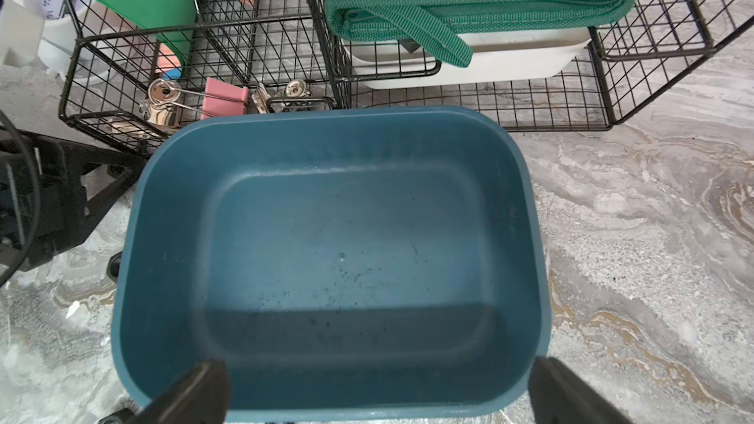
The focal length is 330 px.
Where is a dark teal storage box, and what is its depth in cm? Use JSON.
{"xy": [332, 254], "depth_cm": 26.2}
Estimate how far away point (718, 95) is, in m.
0.29
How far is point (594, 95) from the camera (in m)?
0.29
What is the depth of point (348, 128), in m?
0.23
